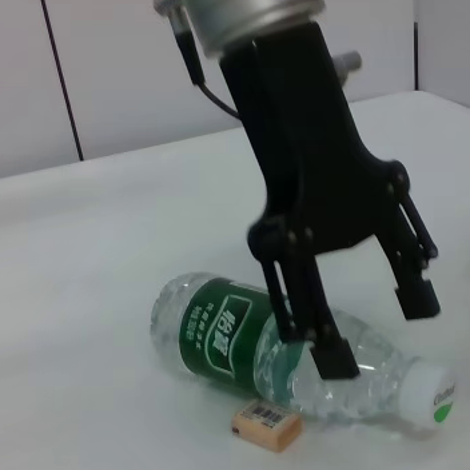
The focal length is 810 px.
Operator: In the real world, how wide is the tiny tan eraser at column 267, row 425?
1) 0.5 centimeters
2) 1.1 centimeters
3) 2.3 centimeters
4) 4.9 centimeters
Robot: 3) 2.3 centimeters
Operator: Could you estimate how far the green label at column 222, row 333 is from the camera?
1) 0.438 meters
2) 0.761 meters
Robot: 1) 0.438 meters
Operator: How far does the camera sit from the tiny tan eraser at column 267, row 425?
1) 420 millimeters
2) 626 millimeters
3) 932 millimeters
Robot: 1) 420 millimeters
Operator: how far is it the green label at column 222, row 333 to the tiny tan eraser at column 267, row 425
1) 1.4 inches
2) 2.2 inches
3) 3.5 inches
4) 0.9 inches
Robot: 2) 2.2 inches
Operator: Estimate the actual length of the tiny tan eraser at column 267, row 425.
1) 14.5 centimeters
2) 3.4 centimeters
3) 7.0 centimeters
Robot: 2) 3.4 centimeters
